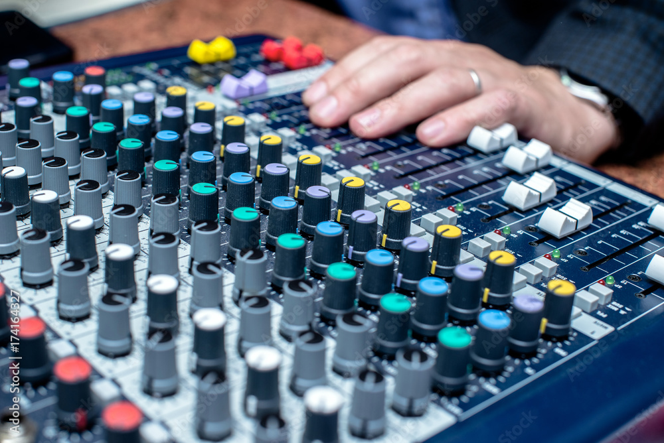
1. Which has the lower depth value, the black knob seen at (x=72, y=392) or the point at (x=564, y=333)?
The black knob seen at (x=72, y=392) is closer to the camera.
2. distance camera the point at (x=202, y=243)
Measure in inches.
11.6 inches or so.
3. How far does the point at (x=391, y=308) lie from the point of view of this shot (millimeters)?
Maybe 274 millimeters.
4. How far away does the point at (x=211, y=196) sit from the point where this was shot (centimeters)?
Roughly 31.5 centimeters from the viewpoint.
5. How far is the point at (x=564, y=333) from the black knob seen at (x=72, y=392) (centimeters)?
Around 13.2 centimeters.
